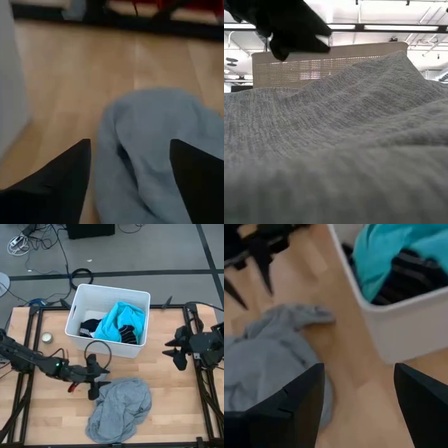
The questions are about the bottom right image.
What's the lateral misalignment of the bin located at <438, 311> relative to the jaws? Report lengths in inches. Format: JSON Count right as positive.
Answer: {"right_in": 4.0}
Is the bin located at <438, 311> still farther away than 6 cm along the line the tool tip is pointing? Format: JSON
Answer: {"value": true}
